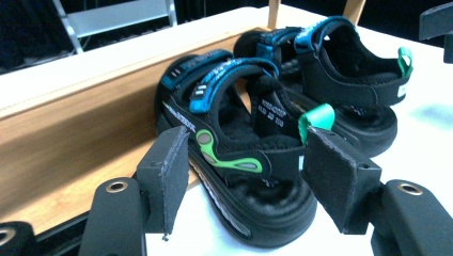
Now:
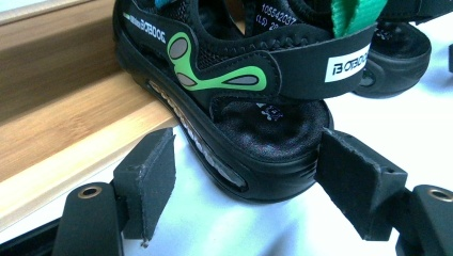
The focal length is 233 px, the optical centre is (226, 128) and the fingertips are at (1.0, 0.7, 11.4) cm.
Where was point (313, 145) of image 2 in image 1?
[299, 205]
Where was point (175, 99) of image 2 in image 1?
[200, 168]
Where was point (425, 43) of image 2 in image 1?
[392, 118]
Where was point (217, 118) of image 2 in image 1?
[230, 185]
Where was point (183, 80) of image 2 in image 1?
[207, 157]
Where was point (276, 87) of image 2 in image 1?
[268, 172]
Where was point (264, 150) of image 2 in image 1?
[263, 210]
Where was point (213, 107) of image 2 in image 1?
[227, 178]
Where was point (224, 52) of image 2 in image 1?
[235, 148]
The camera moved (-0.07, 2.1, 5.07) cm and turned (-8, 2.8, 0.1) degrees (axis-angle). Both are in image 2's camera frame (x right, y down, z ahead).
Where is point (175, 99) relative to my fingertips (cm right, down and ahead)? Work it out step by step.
Match in image 1: (200, 168)
Lens distortion: small
Corrected for the turn = (200, 168) rotated by (8, -2.8, -0.1) degrees = (189, 135)
Shift in y = 135 − 99 = 36 px
Pixels from centre = 135 − 128 = 7 px
Depth = (focal length × move down − pixels from centre × move ahead) / shift = (233 × 2.1 − 7 × 5.07) / 36 = (489.3 − 35.49) / 36 = 453.81 / 36 = 12.6 cm
Right of the camera = (x − centre x) × depth / focal length = (175 − 226) × 12.6 / 233 = -2.8 cm
Down from the camera = (y − centre y) × depth / focal length = (99 − 128) × 12.6 / 233 = -1.6 cm
From the fingertips = (right, down, depth) − fingertips = (-2.8, -1.6, 12.6) − (1.0, 0.7, 11.4) = (-3.8, -2.3, 1.2) cm
Between the fingers? no
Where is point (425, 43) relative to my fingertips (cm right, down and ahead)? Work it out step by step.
Match in image 1: (392, 118)
Lens distortion: small
Corrected for the turn = (392, 118) rotated by (8, -2.8, -0.1) degrees = (378, 86)
Shift in x = 378 − 425 = -47 px
Pixels from centre = 378 − 226 = 152 px
Depth = (focal length × move right − pixels from centre × move ahead) / shift = (233 × (-0.07) − 152 × 5.07) / (-47) = (-16.31 − 770.64) / (-47) = -786.95 / (-47) = 16.7 cm
Right of the camera ≈ 14.4 cm
Down from the camera ≈ -6.2 cm
From the fingertips = (right, down, depth) − fingertips = (14.4, -6.2, 16.7) − (1.0, 0.7, 11.4) = (13.4, -6.9, 5.3) cm
Between the fingers? no
